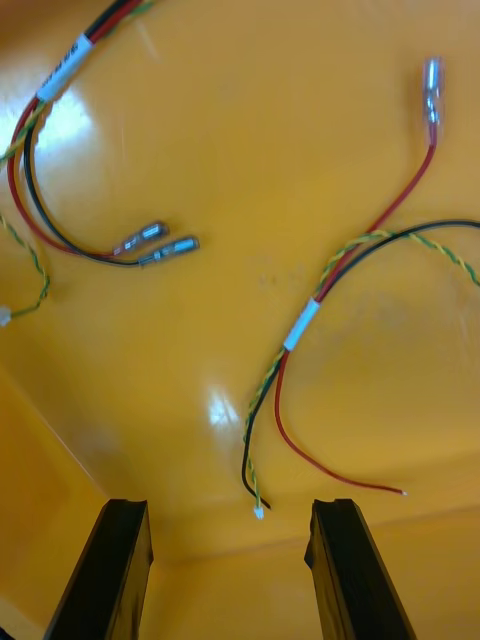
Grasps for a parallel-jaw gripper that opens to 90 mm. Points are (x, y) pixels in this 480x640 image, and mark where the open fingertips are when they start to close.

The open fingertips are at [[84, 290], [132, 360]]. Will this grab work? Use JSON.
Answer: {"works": false, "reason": "misses"}

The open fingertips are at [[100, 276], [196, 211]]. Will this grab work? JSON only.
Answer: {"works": false, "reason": "slips"}

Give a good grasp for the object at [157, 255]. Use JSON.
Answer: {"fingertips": [[123, 198], [167, 287]]}

